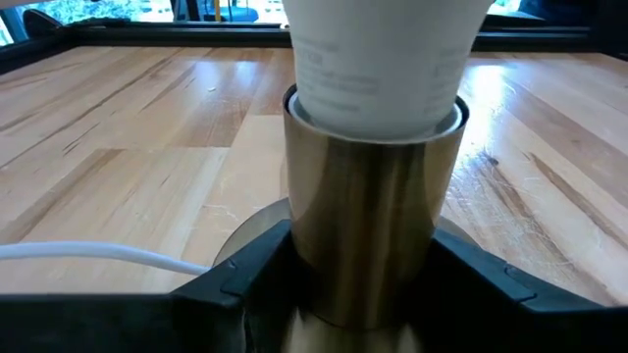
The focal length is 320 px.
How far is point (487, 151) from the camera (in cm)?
21.2
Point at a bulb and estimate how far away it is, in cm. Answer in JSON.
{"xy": [383, 49], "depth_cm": 5.1}
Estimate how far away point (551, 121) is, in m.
0.25
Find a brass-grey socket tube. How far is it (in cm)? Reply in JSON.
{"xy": [367, 185], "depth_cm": 6.5}
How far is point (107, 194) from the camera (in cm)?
17.0
